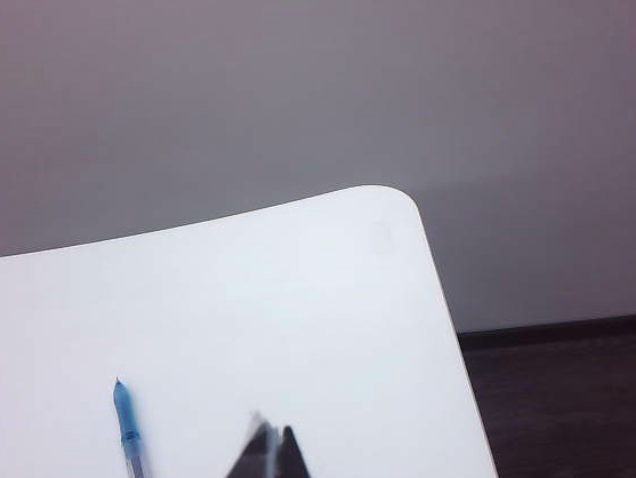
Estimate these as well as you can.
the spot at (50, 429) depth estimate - 33.9 cm
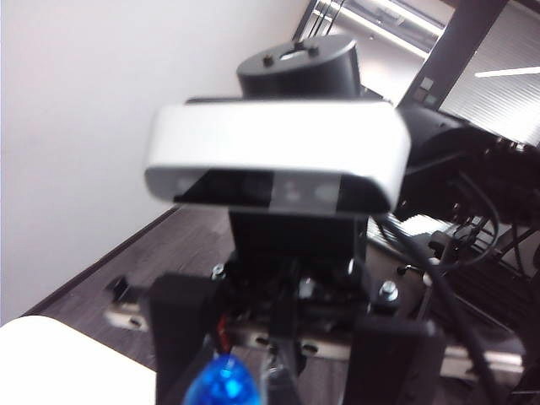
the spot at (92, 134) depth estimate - 109.2 cm
